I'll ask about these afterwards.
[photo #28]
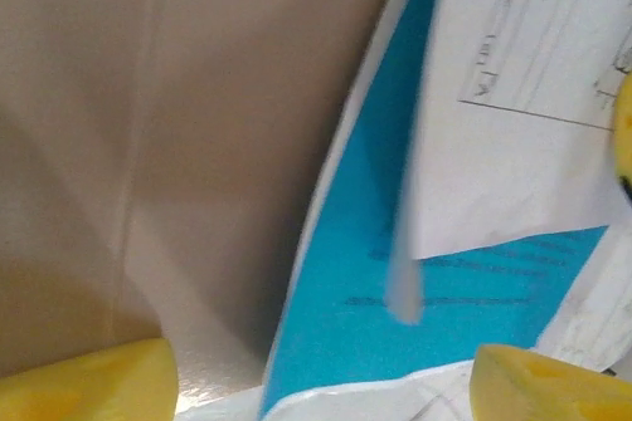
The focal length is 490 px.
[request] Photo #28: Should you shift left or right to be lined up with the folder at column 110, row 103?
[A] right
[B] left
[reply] [B]
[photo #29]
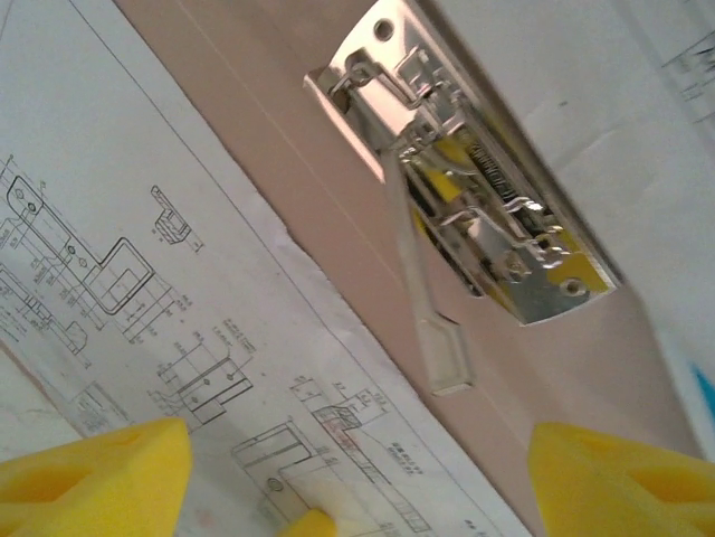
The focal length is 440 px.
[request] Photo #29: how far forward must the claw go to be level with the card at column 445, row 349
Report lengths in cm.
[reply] 0.7 cm
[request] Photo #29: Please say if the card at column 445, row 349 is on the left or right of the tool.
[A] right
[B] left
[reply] [A]
